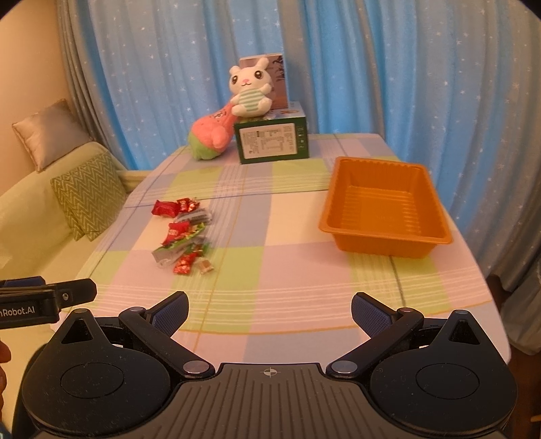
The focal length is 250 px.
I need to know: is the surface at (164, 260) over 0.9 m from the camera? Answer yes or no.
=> No
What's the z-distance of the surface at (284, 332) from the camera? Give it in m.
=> 0.322 m
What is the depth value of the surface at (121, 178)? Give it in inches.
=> 52.5 in
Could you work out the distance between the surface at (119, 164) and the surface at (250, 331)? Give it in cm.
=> 153.9 cm
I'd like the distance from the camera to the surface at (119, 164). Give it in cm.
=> 139.2 cm
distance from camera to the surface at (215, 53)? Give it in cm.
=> 87.1 cm
